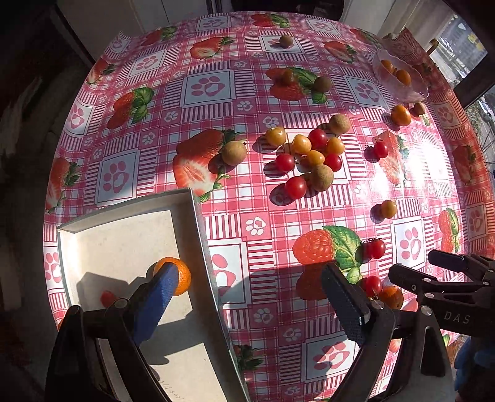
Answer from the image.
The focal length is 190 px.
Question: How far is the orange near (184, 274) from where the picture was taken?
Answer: Close to 15.8 cm.

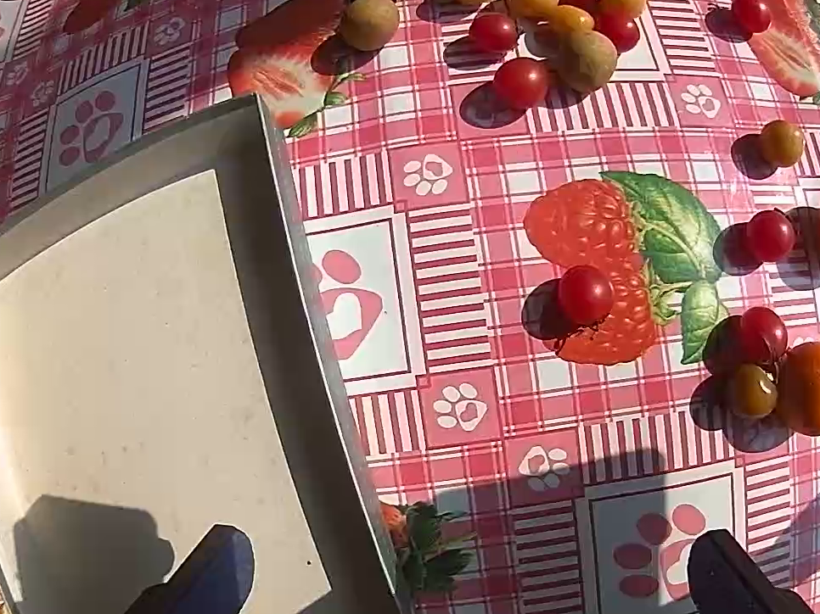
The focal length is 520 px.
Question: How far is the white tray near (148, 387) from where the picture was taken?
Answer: Close to 20.2 cm.

